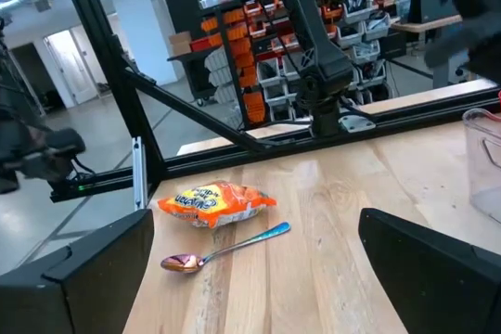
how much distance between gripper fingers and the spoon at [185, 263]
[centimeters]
28.9
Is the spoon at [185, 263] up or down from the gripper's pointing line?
down
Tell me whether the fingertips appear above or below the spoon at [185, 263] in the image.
above
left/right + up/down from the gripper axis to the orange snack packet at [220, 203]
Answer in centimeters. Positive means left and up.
+2.0, -13.3
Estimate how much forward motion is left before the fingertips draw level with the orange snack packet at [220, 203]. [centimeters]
26.7
